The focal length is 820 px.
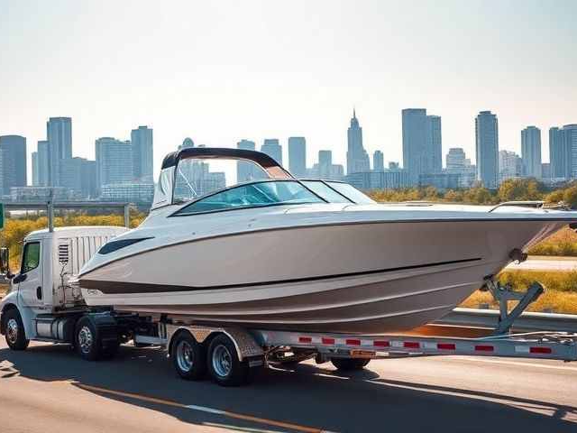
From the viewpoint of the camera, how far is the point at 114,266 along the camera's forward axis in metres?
13.3

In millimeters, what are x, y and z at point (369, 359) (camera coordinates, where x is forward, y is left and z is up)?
(12042, -1193, -2112)

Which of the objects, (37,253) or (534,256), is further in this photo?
(534,256)

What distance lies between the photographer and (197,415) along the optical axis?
977 centimetres

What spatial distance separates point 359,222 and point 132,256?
4497 millimetres

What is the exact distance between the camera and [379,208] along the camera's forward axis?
10.1 meters

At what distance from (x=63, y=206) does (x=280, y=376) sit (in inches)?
424

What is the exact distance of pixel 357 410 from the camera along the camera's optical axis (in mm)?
9671

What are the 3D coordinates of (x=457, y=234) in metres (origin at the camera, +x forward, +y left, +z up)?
(9.49, -1.97, -0.21)

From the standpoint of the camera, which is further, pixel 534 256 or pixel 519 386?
pixel 534 256

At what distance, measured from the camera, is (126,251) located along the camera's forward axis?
1305 centimetres

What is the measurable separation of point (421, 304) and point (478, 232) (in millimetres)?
1289

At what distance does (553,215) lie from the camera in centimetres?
904

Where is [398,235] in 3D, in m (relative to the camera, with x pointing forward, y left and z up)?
(9.78, -1.32, -0.23)

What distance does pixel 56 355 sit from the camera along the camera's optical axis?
15.3 meters

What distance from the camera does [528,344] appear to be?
9.04 meters

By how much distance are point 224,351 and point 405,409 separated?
3154 mm

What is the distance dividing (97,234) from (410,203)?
7.64 metres

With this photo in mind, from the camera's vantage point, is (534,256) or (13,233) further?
(13,233)

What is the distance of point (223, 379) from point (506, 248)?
449 centimetres

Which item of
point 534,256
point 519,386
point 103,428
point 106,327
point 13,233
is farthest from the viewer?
point 13,233

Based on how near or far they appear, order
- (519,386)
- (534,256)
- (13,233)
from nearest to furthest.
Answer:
(519,386) < (534,256) < (13,233)

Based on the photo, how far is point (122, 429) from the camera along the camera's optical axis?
9.09m
